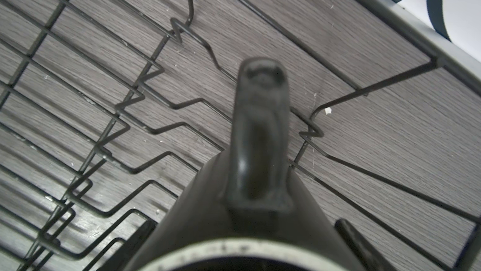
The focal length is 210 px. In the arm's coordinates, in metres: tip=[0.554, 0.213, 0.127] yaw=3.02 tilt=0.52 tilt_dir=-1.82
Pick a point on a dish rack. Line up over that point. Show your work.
Dish rack: at (14, 220)
Going straight down, the gripper lands at: (240, 173)
Offset right in the picture ≈ -0.193 m
Offset up in the picture ≈ -0.035 m
Picture right, in the arm's axes = (cos(yaw), sin(yaw)) = (cos(3.02), sin(3.02)) = (-0.993, 0.121)
Picture up, in the arm's axes = (-sin(yaw), cos(yaw)) = (-0.121, -0.993)
Move = offset right × picture right + offset up × picture up = -0.193 × (-0.993, 0.121) + (-0.035) × (-0.121, -0.993) = (0.196, 0.011) m
Target = tip + move = (0.554, 0.213) + (0.196, 0.011) = (0.750, 0.224) m
Length of the move = √(0.196² + 0.011²) = 0.196 m
Lined up to begin with (within 0.02 m)? 0.196 ≥ 0.02, so no
